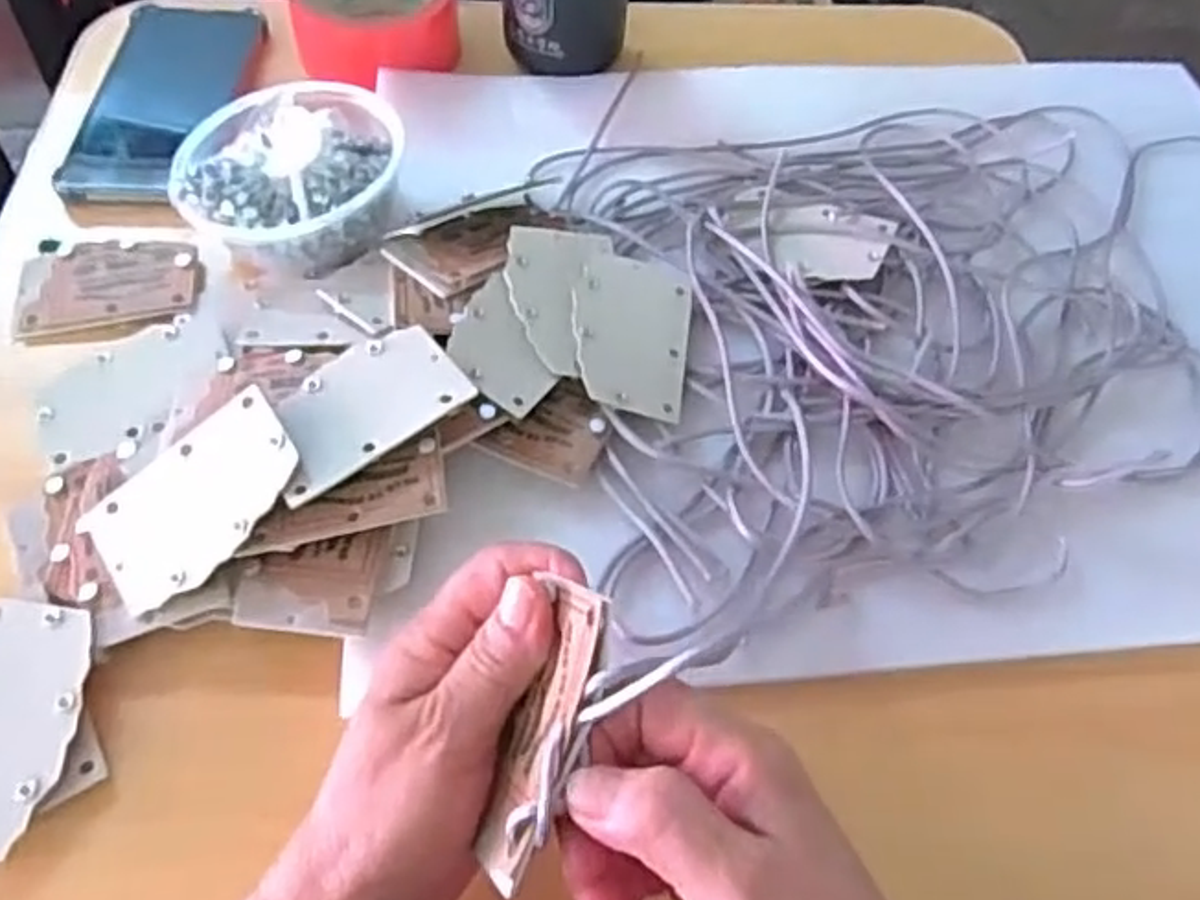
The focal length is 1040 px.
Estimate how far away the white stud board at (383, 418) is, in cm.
42.7
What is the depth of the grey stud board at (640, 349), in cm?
47.9
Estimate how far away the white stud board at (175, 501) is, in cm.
40.5
